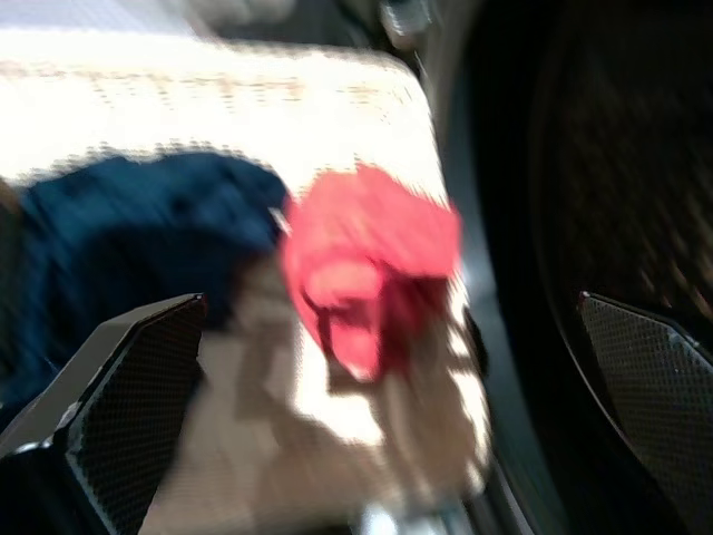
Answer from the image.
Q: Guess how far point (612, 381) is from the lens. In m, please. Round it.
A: About 0.09m
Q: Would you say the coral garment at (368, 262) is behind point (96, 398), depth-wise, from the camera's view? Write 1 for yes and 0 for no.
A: 1
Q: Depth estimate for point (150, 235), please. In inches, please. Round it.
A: About 11in
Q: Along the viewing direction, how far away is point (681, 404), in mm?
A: About 73mm
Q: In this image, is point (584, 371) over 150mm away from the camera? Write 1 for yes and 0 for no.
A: 1
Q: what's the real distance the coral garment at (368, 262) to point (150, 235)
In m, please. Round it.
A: About 0.14m
